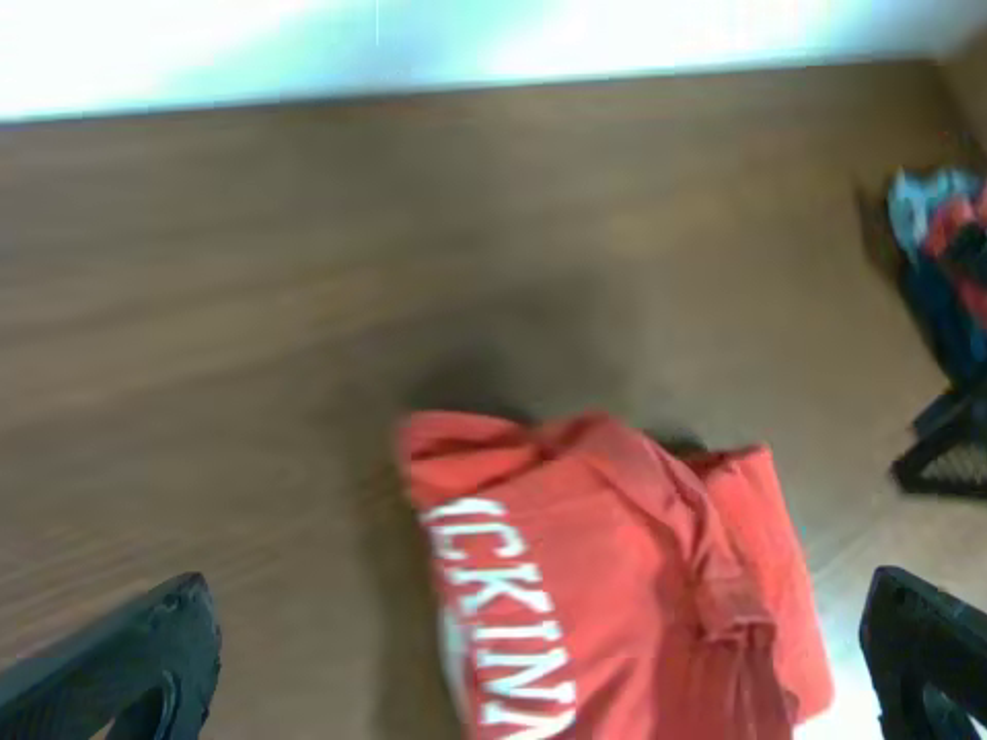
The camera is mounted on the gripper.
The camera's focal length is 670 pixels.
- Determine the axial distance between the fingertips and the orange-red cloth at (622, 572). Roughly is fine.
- about 20 centimeters
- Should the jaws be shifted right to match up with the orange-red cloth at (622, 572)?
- yes
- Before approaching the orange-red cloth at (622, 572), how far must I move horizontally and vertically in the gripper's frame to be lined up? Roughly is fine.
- 4 centimeters right / 17 centimeters down
